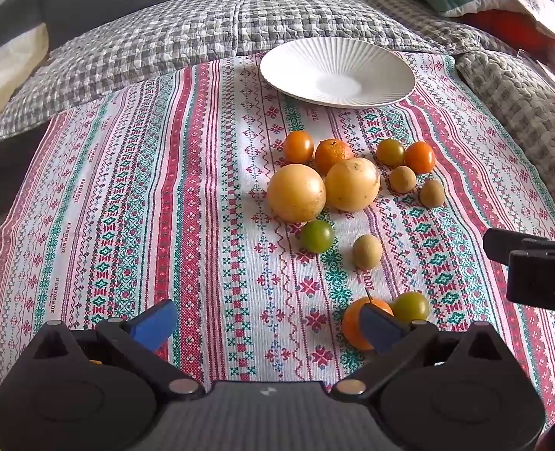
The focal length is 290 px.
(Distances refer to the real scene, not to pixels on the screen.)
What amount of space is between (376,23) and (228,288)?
1.737 feet

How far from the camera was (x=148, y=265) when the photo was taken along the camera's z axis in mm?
244

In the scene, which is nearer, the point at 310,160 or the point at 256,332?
the point at 256,332

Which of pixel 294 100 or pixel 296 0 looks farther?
pixel 296 0

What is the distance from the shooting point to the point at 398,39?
1.322ft

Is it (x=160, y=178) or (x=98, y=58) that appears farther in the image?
(x=98, y=58)

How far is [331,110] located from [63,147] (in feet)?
1.417

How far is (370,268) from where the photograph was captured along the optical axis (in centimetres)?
22.3

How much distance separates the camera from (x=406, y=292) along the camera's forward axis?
201 millimetres

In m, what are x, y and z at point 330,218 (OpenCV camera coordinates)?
(0.049, -0.007, 0.261)

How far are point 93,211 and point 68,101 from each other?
0.360m

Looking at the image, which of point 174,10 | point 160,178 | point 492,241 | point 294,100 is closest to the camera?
point 492,241

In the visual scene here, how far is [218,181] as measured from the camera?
28.7 cm

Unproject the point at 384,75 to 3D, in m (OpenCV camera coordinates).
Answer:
(0.157, -0.220, 0.354)

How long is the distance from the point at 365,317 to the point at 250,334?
4.17 inches

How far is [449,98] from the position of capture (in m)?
0.354

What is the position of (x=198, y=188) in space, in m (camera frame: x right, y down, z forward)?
(-0.080, -0.038, 0.281)

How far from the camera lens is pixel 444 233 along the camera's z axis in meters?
0.234

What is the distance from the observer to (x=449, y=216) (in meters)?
0.253

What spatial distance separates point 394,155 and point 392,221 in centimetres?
7.6

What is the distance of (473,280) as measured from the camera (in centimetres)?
21.0

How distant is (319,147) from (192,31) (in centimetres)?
36.4

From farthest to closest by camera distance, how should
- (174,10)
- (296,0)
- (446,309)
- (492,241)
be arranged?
(174,10) → (296,0) → (446,309) → (492,241)
